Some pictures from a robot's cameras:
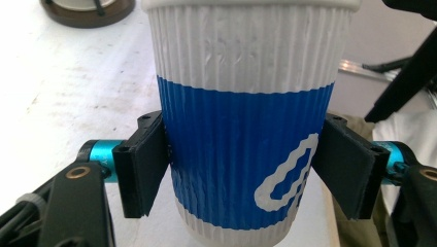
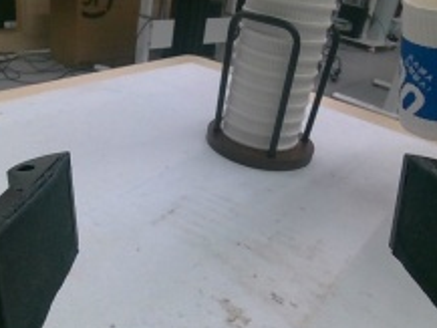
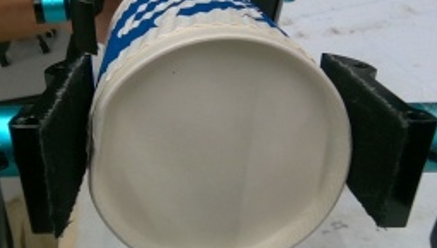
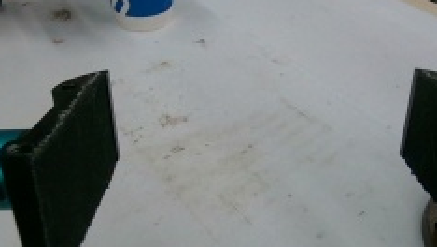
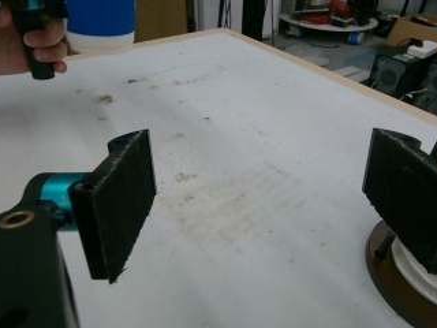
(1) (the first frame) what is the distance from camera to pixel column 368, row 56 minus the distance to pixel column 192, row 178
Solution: 113.7 centimeters.
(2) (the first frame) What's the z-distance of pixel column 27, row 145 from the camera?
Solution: 18.1 centimeters.
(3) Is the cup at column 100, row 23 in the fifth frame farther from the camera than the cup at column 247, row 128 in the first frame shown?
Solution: Yes.
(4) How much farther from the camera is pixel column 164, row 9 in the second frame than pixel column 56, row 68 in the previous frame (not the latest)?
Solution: 205.9 centimeters.
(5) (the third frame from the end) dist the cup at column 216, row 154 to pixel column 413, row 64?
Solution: 34.5 centimeters.
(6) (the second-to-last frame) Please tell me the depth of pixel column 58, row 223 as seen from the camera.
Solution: 7.7 centimeters.
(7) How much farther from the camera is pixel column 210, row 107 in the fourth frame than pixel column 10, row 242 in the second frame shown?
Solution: 24.9 centimeters.
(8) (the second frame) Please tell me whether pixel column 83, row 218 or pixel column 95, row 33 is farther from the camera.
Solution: Pixel column 95, row 33.
